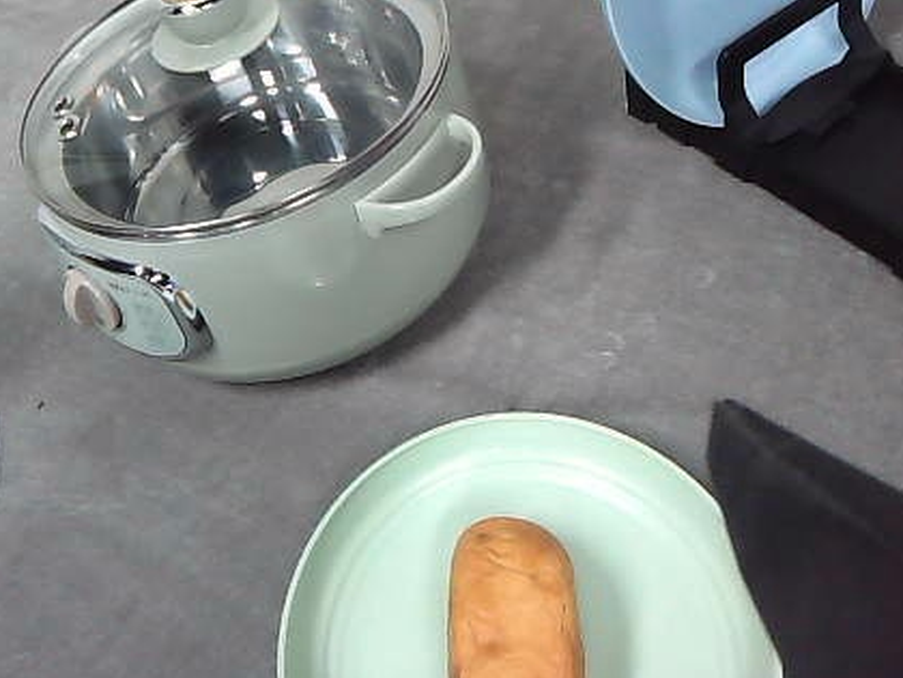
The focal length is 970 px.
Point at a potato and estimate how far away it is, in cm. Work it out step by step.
Pixel: (519, 627)
Endpoints: (448, 618), (579, 618)
Apparent size = 579 - 448 = 131 px
True size ≈ 5.1 cm
Distance = focal length × true size / apparent size = 970 × 5.1 / 131 = 37.8 cm
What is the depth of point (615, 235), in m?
0.556
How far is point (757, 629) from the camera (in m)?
0.381
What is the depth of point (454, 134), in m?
0.479
